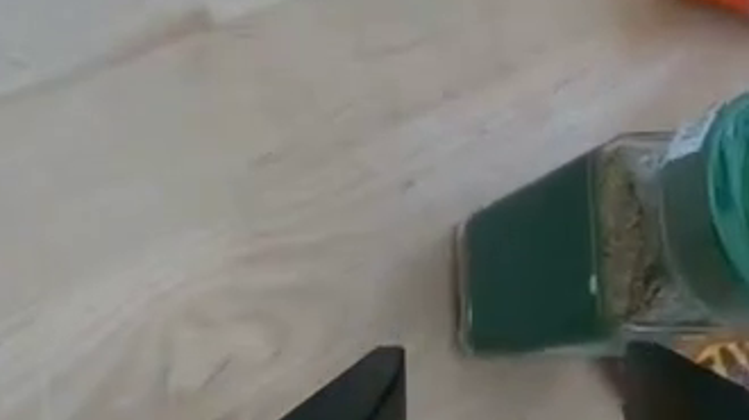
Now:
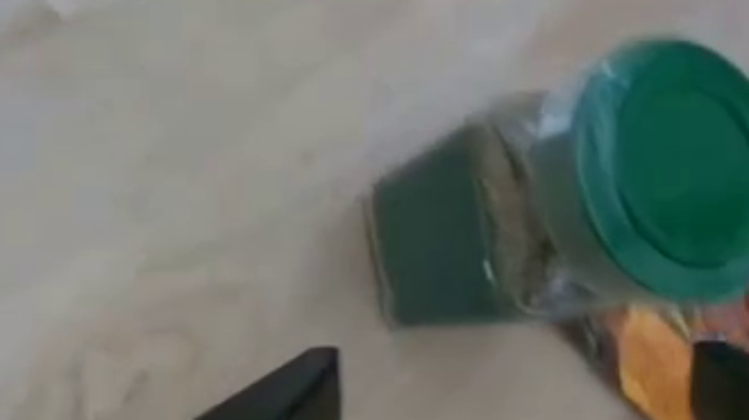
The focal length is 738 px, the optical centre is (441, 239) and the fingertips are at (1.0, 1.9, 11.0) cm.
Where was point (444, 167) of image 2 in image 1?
[559, 187]
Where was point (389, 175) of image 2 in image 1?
[488, 203]
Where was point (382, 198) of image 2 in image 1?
[477, 224]
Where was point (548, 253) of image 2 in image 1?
[654, 276]
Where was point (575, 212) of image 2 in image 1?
[701, 225]
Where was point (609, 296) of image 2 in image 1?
[716, 315]
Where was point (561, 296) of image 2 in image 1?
[671, 312]
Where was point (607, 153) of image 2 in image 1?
[736, 176]
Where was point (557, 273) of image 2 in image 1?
[664, 294]
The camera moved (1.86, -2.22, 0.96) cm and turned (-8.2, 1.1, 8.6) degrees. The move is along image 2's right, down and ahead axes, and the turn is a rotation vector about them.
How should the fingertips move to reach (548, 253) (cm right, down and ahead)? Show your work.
Match in image 1: (654, 276)
Lens distortion: small
Corrected for the turn = (654, 276) rotated by (8.2, -1.1, -8.6) degrees = (635, 139)
Disparity in y = 139 - 253 = -114 px
Pixels from centre = 139 - 239 = -100 px
Depth = (focal length * move down - pixels from centre * move ahead) / disparity = (738 * (-2.22) - (-100) * 0.96) / (-114) = (-1638.36 - (-96)) / (-114) = -1542.36 / (-114) = 13.5 cm
Right of the camera = (x - centre x) * depth / focal length = (548 - 441) * 13.5 / 738 = 2.0 cm
Down from the camera = (y - centre y) * depth / focal length = (253 - 239) * 13.5 / 738 = 0.3 cm
Offset = (right, down, depth) - fingertips = (2.0, 0.3, 13.5) - (1.0, 1.9, 11.0) = (1.0, -1.6, 2.5) cm
If I closed now, would that point be between the fingertips? no
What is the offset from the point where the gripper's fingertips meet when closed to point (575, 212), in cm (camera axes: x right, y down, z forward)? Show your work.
Match in image 1: (701, 225)
Lens distortion: small
Corrected for the turn = (701, 225) rotated by (8.2, -1.1, -8.6) degrees = (676, 81)
Disparity in y = 81 - 212 = -131 px
Pixels from centre = 81 - 239 = -158 px
Depth = (focal length * move down - pixels from centre * move ahead) / disparity = (738 * (-2.22) - (-158) * 0.96) / (-131) = (-1638.36 - (-151.68)) / (-131) = -1486.68 / (-131) = 11.3 cm
Right of the camera = (x - centre x) * depth / focal length = (575 - 441) * 11.3 / 738 = 2.1 cm
Down from the camera = (y - centre y) * depth / focal length = (212 - 239) * 11.3 / 738 = -0.4 cm
Offset = (right, down, depth) - fingertips = (2.1, -0.4, 11.3) - (1.0, 1.9, 11.0) = (1.1, -2.3, 0.3) cm
If I closed now, would that point be between the fingertips? no
